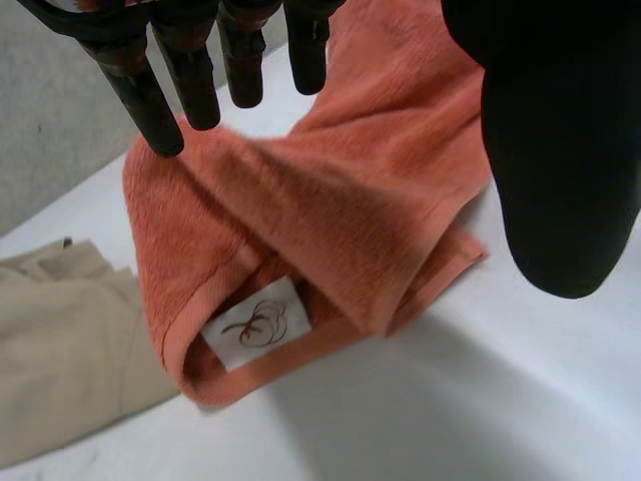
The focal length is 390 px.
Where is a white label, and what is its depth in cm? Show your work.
Location: (256, 323)
Opposite edges: (209, 348), (301, 302)
Apparent size = √((301 - 209)² + (348 - 302)²) = 103 px
True size ≈ 5.3 cm
Depth = focal length × true size / apparent size = 390 × 5.3 / 103 = 20.1 cm
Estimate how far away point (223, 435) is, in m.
0.182
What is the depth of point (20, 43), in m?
0.575
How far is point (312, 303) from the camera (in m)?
0.210
